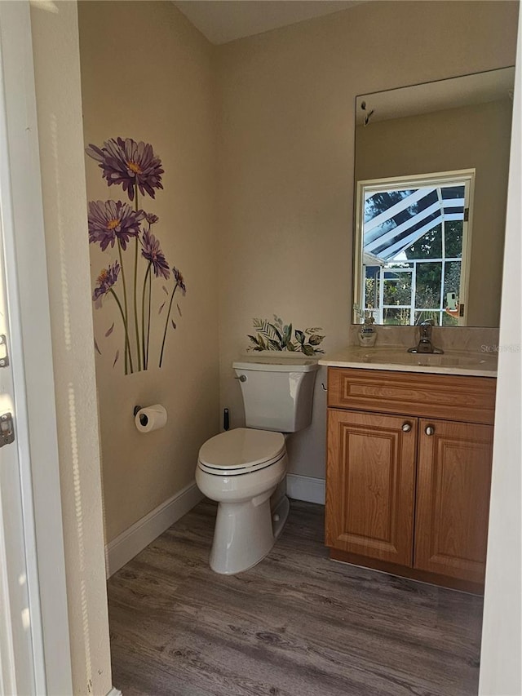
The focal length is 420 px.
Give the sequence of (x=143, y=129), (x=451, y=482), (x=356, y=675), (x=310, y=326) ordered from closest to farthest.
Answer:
(x=356, y=675) → (x=451, y=482) → (x=143, y=129) → (x=310, y=326)

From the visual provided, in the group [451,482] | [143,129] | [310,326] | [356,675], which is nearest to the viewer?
[356,675]

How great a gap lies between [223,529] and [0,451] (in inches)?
47.5

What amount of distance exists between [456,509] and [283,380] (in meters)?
0.94

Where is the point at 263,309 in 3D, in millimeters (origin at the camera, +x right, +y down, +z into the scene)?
(16, -220, 2402)

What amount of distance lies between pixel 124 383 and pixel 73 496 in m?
0.84

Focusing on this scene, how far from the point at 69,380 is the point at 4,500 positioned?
28 centimetres

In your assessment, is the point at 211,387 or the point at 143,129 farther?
the point at 211,387

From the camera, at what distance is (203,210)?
233 cm

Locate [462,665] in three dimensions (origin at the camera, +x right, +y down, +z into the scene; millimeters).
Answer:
(642, 1008, 1331)

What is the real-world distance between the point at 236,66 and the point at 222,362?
166cm

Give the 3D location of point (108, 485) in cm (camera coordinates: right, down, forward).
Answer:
(-63, 57, 174)

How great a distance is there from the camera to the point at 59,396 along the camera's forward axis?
3.10ft

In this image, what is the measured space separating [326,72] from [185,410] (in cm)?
188

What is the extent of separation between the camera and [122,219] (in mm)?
1751

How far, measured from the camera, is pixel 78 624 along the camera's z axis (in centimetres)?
103

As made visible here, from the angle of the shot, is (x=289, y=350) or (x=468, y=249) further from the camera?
(x=289, y=350)

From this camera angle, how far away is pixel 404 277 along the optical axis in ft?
6.78

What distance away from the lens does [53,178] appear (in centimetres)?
90

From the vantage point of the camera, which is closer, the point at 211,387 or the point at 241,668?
the point at 241,668

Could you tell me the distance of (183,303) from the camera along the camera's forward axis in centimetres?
219

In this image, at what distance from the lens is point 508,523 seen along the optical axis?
563 millimetres

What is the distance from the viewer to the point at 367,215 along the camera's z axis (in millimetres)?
2119
